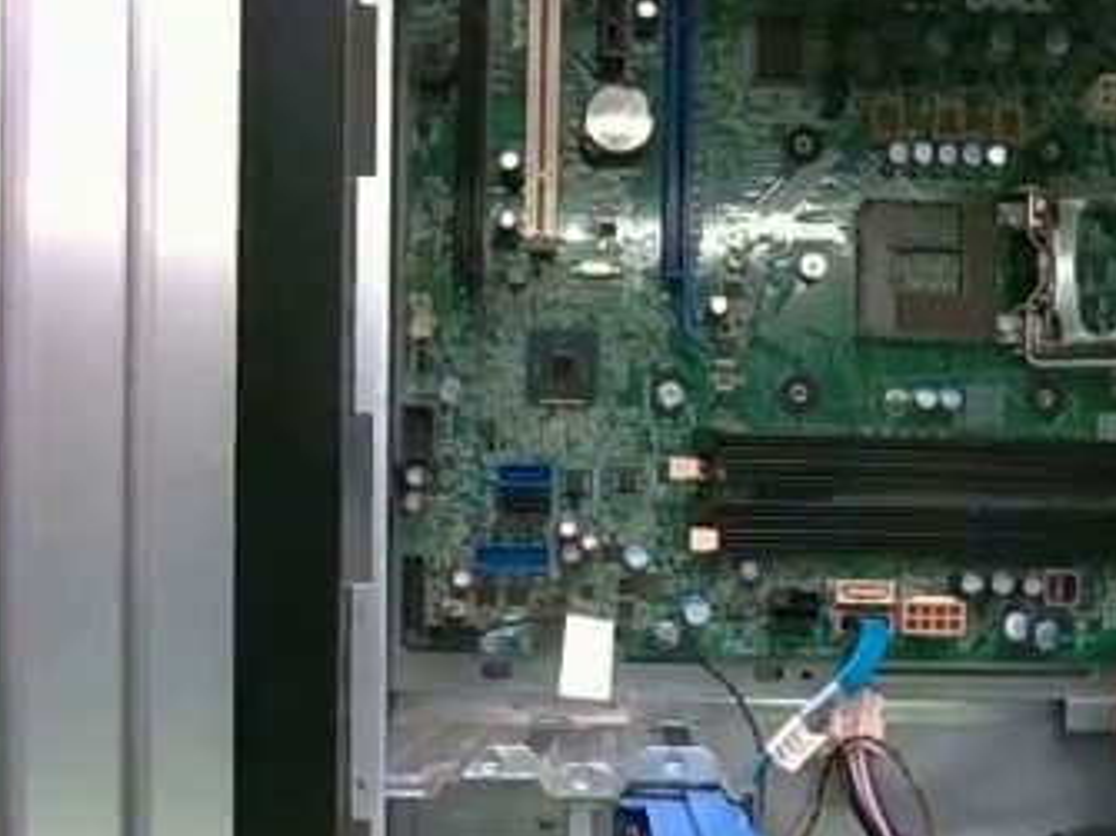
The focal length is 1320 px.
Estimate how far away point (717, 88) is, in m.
0.404
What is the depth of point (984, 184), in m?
0.406
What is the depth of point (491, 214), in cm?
40.1
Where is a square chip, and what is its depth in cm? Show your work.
Position in the image: (931, 254)
Edges: (857, 273), (997, 273)
Apparent span = 997 - 857 = 140 px
Physical span ≈ 4.3 cm
Depth = focal length · physical span / apparent span = 1320 · 4.3 / 140 = 40.5 cm
